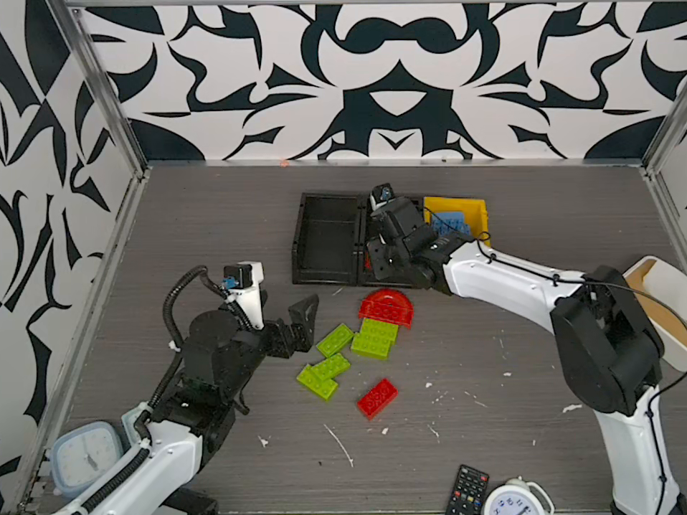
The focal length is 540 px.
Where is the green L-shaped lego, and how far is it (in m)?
(321, 377), 0.892 m
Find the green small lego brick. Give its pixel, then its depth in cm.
(338, 338), 96.1 cm
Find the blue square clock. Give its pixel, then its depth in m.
(79, 454), 0.809 m
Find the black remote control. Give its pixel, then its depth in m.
(467, 495), 0.792 m
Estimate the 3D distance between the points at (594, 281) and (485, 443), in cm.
40.8
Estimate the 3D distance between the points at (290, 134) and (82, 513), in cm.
88.6
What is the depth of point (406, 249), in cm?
76.5
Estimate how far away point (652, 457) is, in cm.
60.8
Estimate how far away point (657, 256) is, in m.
1.012
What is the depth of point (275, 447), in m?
0.848
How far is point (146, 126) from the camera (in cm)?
121.4
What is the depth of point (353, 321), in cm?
98.6
